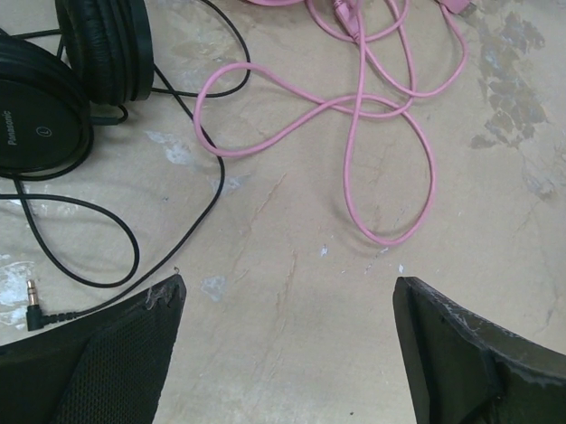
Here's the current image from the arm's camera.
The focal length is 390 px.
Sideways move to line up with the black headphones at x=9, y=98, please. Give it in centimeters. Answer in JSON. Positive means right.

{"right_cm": -13.5}

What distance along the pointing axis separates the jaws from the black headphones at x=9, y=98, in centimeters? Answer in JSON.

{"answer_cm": 8.0}

